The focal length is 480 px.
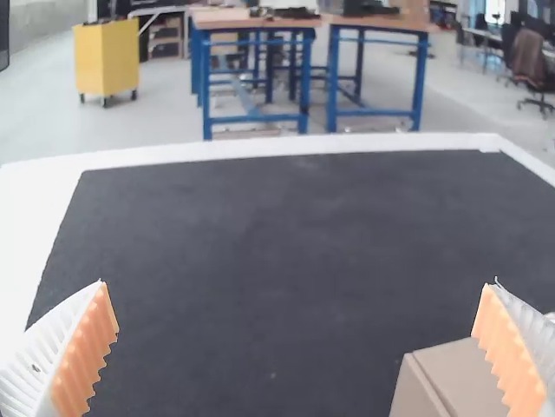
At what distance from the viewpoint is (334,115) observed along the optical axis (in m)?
3.338

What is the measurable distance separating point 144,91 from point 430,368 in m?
5.091

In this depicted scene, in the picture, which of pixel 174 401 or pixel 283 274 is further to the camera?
pixel 283 274

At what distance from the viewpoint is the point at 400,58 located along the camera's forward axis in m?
6.820

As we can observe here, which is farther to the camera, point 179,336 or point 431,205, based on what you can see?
point 431,205

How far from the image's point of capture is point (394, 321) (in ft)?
1.768

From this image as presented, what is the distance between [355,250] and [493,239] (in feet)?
0.782

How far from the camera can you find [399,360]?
47.8 centimetres

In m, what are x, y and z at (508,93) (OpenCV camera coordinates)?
(2.783, -1.642, 5.606)

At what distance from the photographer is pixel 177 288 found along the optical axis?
576mm

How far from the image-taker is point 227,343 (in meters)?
0.494

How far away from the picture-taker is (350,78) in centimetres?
460.6

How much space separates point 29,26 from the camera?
6.642 m

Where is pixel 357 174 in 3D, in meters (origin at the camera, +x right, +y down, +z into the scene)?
(0.115, -0.084, 0.934)

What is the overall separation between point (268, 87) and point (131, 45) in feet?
5.086

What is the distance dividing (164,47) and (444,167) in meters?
6.438

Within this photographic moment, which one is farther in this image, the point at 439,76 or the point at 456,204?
the point at 439,76
